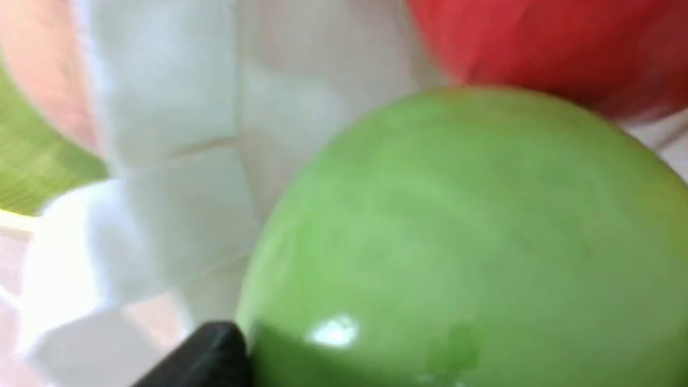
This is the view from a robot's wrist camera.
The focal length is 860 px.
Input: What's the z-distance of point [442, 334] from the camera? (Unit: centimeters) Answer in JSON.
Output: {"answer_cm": 9.7}
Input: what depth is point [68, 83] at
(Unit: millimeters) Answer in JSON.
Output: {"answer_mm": 224}
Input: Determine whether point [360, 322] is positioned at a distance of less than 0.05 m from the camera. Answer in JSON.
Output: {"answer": false}
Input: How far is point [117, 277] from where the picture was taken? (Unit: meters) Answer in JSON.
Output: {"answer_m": 0.167}
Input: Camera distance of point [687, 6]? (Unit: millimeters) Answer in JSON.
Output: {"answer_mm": 127}
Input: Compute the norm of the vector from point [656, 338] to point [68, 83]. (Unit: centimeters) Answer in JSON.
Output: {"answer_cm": 16.9}
